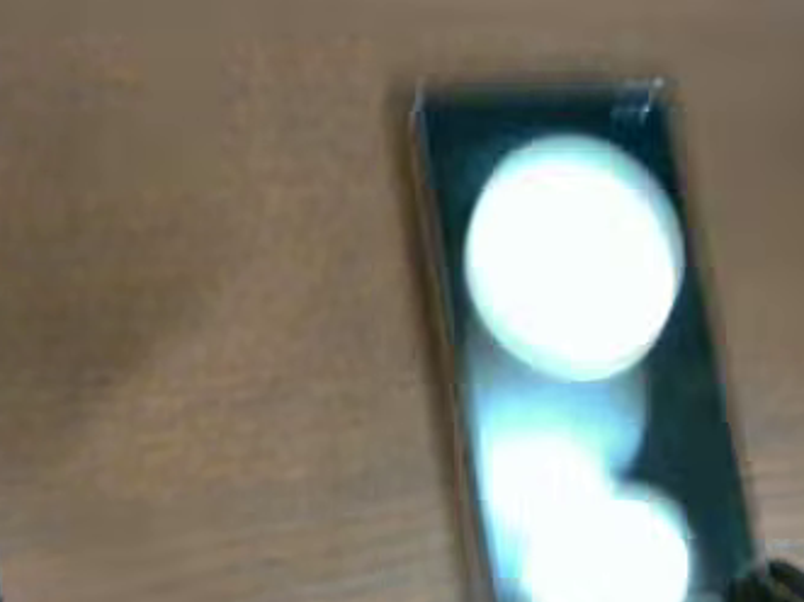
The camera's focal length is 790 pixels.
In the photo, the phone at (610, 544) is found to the right of the gripper.
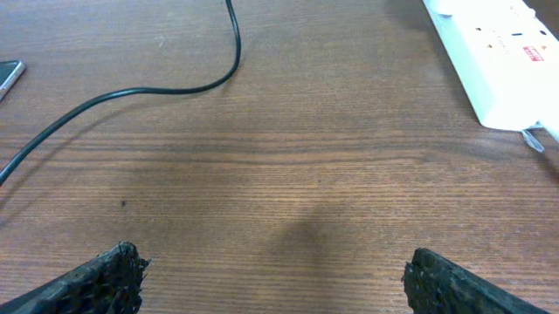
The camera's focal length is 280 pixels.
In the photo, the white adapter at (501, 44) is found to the right of the gripper.
